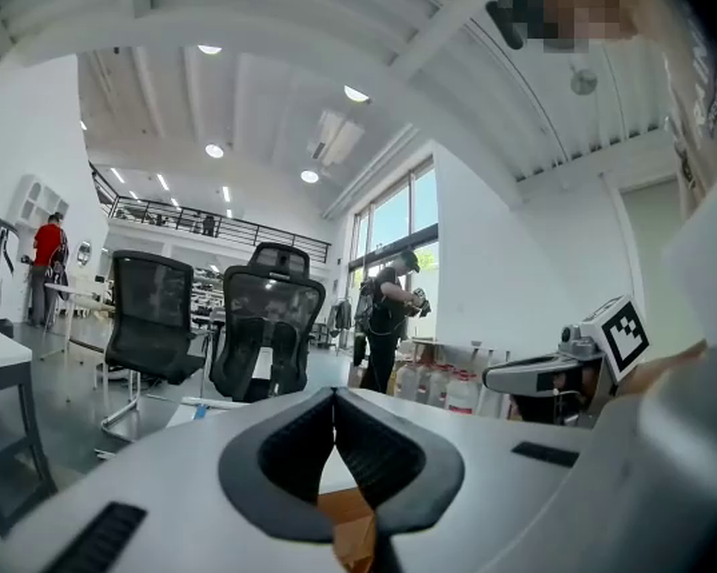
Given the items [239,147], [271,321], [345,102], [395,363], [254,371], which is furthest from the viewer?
[239,147]

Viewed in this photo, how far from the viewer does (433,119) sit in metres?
1.326

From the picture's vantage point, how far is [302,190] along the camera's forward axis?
243.37 inches

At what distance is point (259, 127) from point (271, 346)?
5.910 m

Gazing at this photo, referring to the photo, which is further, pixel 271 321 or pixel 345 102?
pixel 345 102

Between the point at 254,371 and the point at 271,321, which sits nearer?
the point at 254,371

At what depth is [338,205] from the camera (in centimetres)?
611.6

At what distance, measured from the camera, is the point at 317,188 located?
246.55 inches

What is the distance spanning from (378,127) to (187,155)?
547.5 cm

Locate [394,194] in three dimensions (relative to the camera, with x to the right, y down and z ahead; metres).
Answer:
(0.965, -2.365, 4.958)

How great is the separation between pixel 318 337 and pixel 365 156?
4938mm

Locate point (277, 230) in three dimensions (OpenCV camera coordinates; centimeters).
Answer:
(-258.1, -182.8, 598.9)

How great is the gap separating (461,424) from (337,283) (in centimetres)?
595.7

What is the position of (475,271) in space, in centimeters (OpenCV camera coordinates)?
(151.4, -18.9, 245.8)

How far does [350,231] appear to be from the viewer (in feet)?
20.706

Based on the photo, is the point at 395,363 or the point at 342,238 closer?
the point at 395,363

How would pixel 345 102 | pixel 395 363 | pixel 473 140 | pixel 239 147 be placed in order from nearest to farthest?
pixel 473 140 → pixel 395 363 → pixel 345 102 → pixel 239 147

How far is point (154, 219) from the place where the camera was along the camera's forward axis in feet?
13.034

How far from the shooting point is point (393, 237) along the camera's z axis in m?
4.721

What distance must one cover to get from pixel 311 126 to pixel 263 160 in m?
2.044

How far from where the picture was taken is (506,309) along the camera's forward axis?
2.025m

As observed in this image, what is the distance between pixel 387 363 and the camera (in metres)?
1.769

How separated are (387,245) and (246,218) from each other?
4.429m
